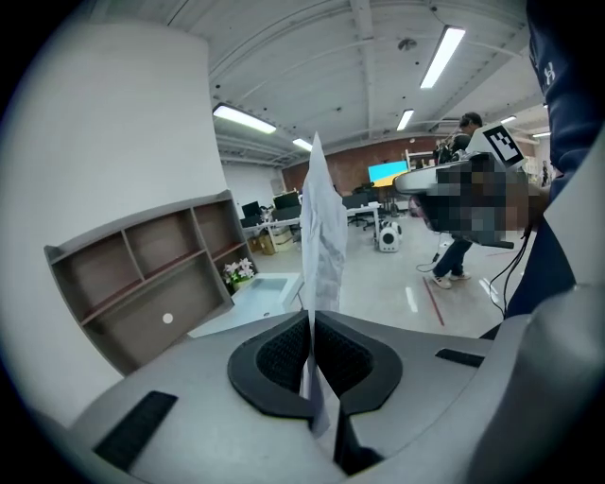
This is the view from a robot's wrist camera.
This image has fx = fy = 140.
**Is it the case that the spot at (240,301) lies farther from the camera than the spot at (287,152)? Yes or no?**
no

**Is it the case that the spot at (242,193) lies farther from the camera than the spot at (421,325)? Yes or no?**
yes

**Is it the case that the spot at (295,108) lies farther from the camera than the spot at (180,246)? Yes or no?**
yes

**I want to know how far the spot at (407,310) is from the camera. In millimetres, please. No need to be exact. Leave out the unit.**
1126

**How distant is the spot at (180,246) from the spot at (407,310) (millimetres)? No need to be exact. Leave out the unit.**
1807

